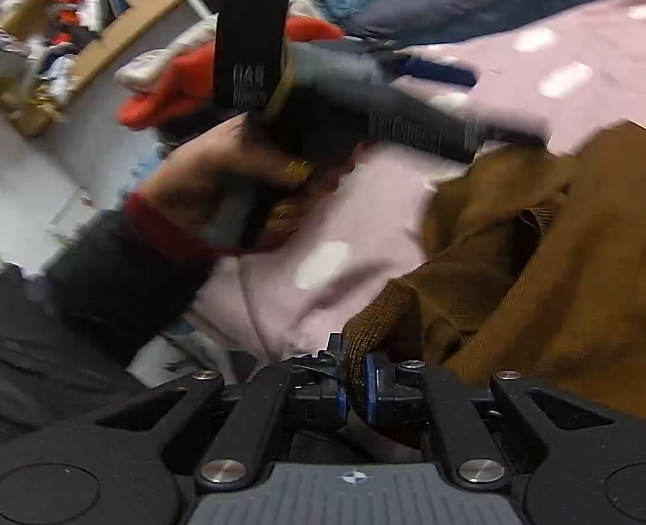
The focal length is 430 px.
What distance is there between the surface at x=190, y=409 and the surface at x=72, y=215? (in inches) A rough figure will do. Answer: 61 in
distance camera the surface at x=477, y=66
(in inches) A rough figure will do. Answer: 25 in
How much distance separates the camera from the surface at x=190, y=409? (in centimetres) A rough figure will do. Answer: 8 cm
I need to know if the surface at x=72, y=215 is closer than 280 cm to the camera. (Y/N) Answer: Y
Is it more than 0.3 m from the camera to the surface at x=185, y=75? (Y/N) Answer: Y
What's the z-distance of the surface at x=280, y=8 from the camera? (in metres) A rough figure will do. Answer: 0.19 m
